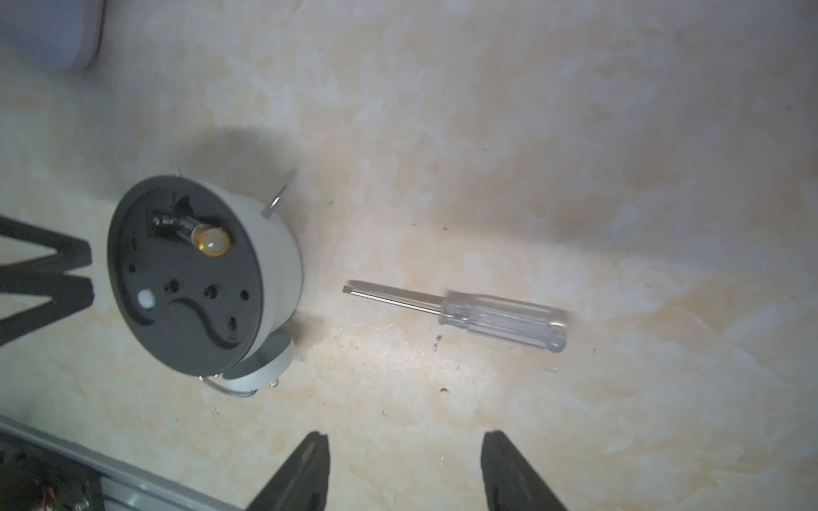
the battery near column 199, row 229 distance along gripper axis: 8.7 cm
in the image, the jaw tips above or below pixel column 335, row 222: Below
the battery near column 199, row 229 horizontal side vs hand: Left
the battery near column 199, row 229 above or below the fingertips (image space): Above
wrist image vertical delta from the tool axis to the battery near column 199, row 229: 3.6 cm up
